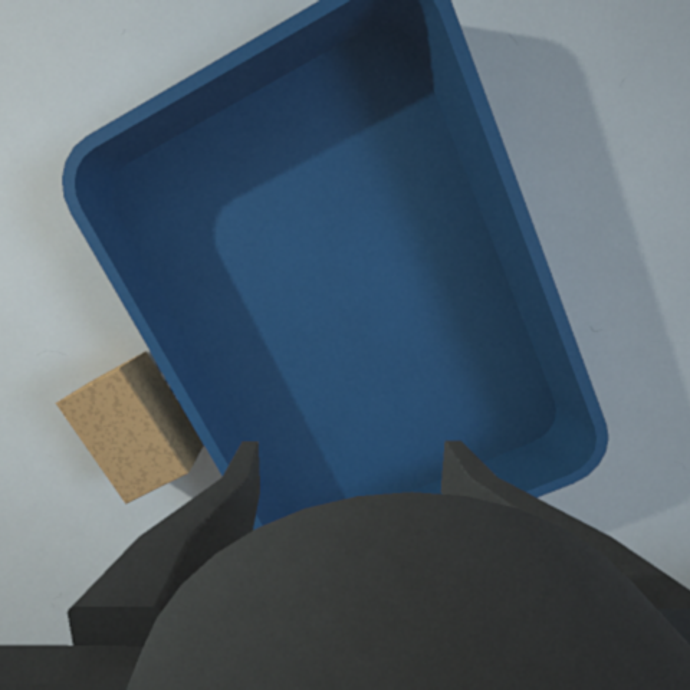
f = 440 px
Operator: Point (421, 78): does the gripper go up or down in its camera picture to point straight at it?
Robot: up
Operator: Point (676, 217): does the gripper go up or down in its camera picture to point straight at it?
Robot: up
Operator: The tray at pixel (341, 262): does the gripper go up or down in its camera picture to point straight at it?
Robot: up
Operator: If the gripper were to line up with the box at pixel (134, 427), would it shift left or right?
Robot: left
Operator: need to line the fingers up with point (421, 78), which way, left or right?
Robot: right
